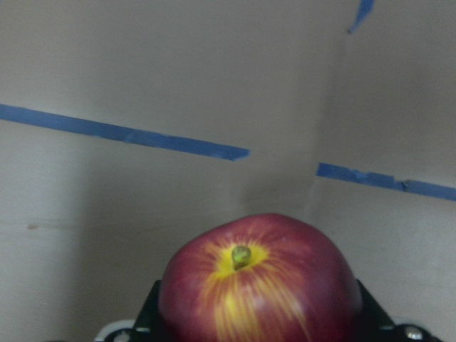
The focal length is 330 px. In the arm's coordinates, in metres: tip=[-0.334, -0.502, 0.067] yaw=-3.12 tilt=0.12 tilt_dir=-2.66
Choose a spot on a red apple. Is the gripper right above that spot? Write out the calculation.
Red apple: at (261, 278)
Where the gripper would land: (236, 246)
Gap right in the picture ≈ -0.005 m (as if seen from straight overhead; perspective puts the point's pixel right of the landing spot)
Gap up in the picture ≈ 0.024 m (as if seen from straight overhead; perspective puts the point's pixel below the landing spot)
Picture right, in the arm's axes = (cos(yaw), sin(yaw)) = (cos(-3.12), sin(-3.12)) = (-1.000, -0.022)
Picture up, in the arm's axes = (-sin(yaw), cos(yaw)) = (0.022, -1.000)
Move = gap right × picture right + gap up × picture up = -0.005 × (-1.000, -0.022) + 0.024 × (0.022, -1.000) = (0.006, -0.024) m
Target = tip + move = (-0.334, -0.502) + (0.006, -0.024) = (-0.328, -0.526) m
Distance to move = √(0.006² + (-0.024)²) = 0.025 m
Lined up (within 0.02 m)? 0.025 ≥ 0.02, so no
